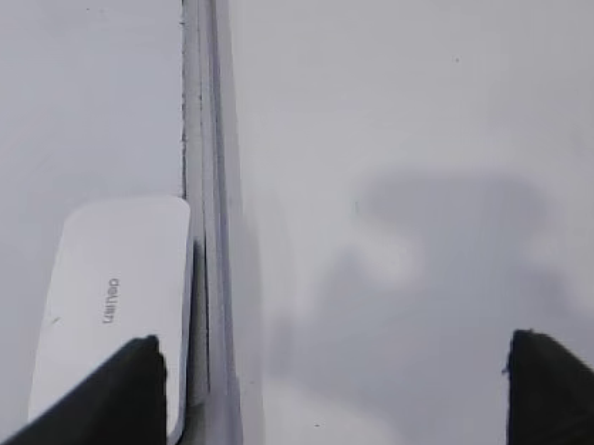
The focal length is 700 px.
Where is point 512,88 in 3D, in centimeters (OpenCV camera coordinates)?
(13.9, -8.6, 44.5)

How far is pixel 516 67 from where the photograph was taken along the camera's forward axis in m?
0.46

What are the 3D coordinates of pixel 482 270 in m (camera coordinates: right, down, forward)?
(0.098, 0.026, 0.364)

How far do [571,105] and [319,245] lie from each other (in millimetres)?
189

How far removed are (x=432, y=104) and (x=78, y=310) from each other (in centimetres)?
24.9

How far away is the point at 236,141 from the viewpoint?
1.421 ft

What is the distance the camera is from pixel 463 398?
323 mm

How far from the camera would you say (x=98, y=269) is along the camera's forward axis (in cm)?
33.0

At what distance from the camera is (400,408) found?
12.70 inches

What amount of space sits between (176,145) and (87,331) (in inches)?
5.62

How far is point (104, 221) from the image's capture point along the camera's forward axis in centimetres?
35.2

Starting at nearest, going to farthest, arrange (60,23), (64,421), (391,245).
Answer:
(64,421)
(391,245)
(60,23)

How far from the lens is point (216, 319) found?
344mm

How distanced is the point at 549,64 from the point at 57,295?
1.098 ft

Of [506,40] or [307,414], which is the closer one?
[307,414]

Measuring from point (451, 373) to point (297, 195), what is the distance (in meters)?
0.14

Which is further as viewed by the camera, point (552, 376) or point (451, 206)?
point (451, 206)

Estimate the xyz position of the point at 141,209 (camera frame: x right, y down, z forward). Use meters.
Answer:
(-0.078, -0.006, 0.356)

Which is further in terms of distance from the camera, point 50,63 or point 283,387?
point 50,63

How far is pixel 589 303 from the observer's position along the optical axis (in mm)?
348

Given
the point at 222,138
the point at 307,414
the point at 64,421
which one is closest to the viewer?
the point at 64,421

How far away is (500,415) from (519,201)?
0.13 m

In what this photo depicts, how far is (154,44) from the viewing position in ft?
1.56
